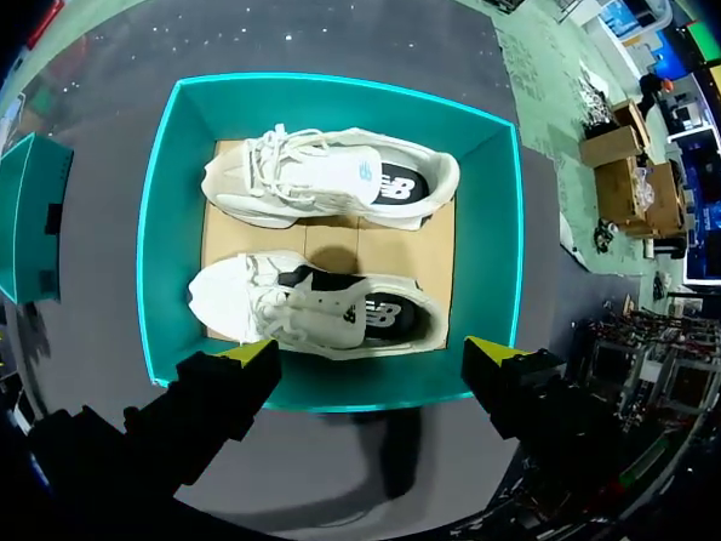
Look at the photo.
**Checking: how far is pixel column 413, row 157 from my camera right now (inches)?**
10.2 in

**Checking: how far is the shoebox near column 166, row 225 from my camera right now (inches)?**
7.9 in

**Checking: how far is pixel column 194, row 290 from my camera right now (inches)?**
9.7 in

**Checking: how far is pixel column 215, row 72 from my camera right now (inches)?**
11.0 in

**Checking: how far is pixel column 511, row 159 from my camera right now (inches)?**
8.9 in

